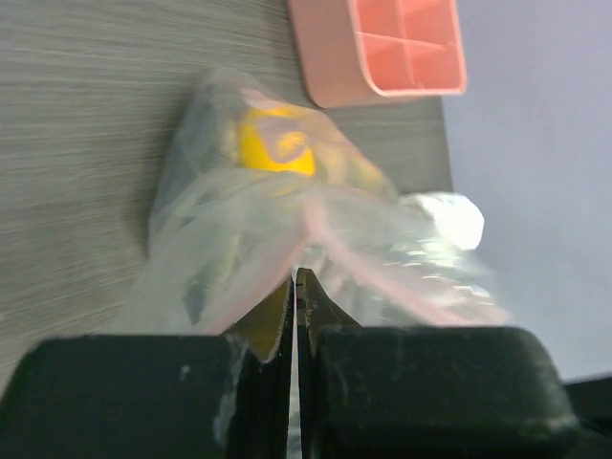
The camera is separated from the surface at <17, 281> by 221 mm.
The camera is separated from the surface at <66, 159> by 241 mm.
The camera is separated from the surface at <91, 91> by 253 mm.
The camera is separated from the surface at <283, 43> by 381 mm.
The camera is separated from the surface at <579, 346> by 612 mm.
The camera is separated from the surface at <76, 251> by 243 mm.
